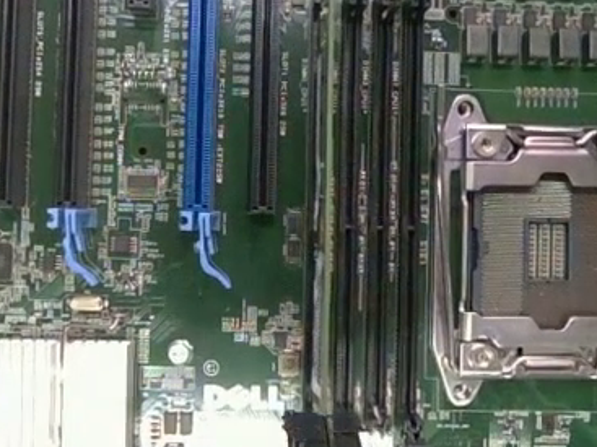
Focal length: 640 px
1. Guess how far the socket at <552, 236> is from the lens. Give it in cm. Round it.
21 centimetres
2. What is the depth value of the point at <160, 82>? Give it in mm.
210 millimetres
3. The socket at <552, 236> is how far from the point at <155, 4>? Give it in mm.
152 millimetres
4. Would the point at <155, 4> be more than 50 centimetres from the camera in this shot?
no
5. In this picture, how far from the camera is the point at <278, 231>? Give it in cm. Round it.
21 centimetres
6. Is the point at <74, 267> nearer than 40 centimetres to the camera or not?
yes
